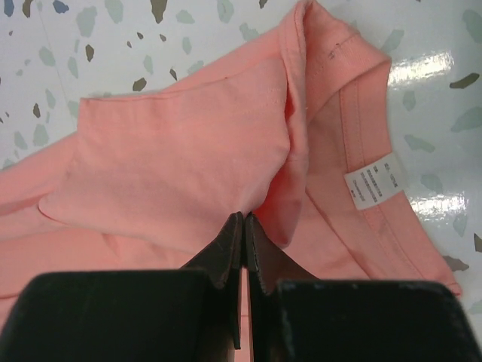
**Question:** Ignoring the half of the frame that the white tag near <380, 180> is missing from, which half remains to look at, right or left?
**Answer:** Right.

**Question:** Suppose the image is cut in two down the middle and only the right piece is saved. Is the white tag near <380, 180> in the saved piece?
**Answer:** Yes.

